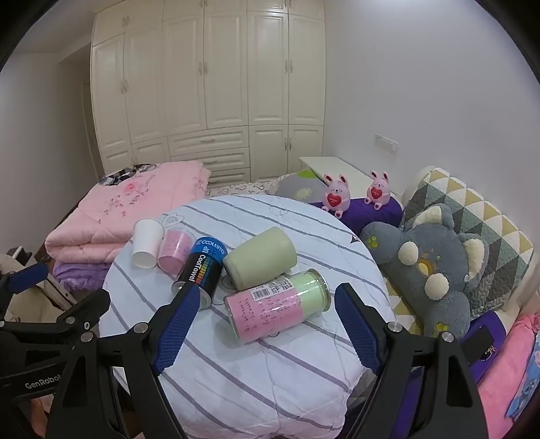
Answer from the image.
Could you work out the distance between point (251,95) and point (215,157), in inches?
27.5 inches

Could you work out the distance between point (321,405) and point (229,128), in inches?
79.2 inches

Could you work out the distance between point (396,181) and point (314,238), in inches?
42.0 inches

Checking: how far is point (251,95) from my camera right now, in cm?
161.4 centimeters

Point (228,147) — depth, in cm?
186.3 centimeters

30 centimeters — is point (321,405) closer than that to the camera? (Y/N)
Y

